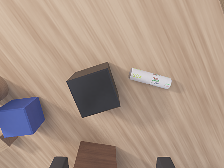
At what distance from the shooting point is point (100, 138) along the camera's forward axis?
21.0 centimetres

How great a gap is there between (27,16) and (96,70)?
0.101 m

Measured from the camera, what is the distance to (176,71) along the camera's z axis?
0.182m

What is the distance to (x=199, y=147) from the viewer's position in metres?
0.218

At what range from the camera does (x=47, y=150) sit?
0.214 metres

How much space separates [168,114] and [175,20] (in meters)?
0.119

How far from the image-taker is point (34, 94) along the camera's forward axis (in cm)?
18.7

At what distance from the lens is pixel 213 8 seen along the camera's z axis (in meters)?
0.162

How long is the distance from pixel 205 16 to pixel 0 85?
251 millimetres

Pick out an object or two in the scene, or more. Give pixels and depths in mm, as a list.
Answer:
- battery [149, 78]: 170 mm
- cube [94, 90]: 142 mm
- block [21, 117]: 158 mm

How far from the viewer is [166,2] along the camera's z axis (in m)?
0.159

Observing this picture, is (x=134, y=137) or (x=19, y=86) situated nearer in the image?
(x=19, y=86)

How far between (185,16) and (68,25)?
0.436 feet

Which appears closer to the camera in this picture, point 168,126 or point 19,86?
point 19,86

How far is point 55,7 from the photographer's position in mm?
158

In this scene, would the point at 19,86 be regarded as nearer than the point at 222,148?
Yes

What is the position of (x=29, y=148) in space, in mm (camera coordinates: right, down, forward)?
(-121, 94, 212)

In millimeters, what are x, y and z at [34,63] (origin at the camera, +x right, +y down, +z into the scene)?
(-94, -25, 175)
